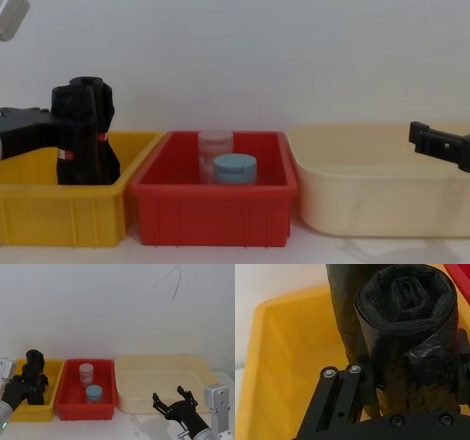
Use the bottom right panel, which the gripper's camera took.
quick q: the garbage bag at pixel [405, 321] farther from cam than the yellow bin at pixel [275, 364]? No.
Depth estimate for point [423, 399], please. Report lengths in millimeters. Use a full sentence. From the viewpoint of this photo, point [423, 399] is 156 mm away.
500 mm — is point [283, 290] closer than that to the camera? Yes.
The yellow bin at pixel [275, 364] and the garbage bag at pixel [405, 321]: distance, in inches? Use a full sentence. The distance of the yellow bin at pixel [275, 364] from the garbage bag at pixel [405, 321] is about 7.8 in.
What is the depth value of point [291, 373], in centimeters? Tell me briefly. From the lens, point [291, 373] is about 34.6 cm away.
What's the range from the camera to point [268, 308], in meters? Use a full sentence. From where the picture was taken, point [268, 308] is about 0.332 m away.
